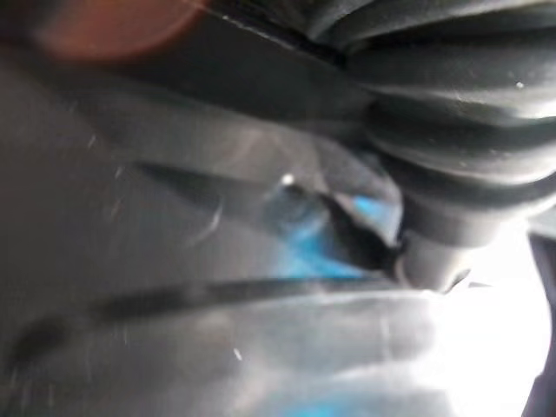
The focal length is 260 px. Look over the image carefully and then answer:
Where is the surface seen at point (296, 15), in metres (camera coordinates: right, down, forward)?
(0.003, -0.046, 0.061)

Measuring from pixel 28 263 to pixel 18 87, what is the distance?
1.91 inches

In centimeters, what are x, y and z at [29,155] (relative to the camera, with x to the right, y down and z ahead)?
(-7.4, -1.8, 7.6)

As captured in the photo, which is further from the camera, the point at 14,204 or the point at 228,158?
the point at 228,158

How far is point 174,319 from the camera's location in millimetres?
107

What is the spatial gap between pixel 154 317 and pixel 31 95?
0.077 metres

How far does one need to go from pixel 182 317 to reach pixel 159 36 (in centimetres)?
10.0

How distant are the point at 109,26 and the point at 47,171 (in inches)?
1.76

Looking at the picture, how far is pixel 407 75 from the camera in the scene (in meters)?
0.058

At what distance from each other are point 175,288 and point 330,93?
90 millimetres

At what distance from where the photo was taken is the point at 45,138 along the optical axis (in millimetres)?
77

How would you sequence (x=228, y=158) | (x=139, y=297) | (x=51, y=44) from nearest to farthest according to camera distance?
1. (x=51, y=44)
2. (x=139, y=297)
3. (x=228, y=158)

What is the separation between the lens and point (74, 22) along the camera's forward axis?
2.70 inches

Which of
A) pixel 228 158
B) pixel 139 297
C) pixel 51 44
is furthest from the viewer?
pixel 228 158

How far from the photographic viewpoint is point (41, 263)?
0.076 meters

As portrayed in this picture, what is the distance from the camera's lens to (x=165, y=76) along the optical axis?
8.4 centimetres

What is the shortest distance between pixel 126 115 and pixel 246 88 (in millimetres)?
40

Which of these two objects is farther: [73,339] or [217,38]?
[73,339]

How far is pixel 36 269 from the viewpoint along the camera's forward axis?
0.246 feet

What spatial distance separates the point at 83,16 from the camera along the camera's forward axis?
68 millimetres

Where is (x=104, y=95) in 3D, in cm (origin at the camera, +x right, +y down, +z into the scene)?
(-5.6, -3.7, 8.1)

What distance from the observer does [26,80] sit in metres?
0.070

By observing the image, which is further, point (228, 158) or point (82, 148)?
point (228, 158)
